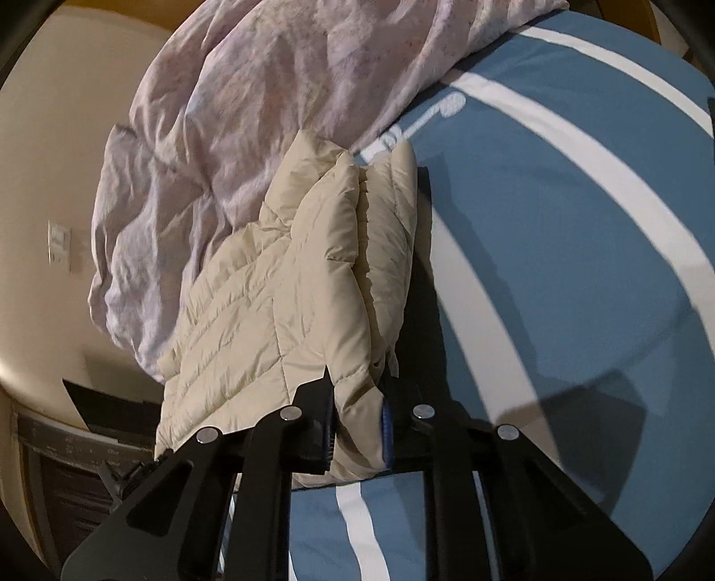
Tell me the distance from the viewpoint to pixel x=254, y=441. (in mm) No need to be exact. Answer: Looks like 63mm.
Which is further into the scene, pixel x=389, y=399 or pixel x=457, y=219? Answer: My answer is pixel x=457, y=219.
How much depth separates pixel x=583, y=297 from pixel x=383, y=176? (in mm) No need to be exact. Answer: The gap is 64mm.
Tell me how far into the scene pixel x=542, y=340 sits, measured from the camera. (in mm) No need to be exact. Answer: I'd say 114mm.
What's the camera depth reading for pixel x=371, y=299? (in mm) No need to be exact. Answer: About 124mm from the camera.
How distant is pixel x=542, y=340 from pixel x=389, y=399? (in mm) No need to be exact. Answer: 88mm
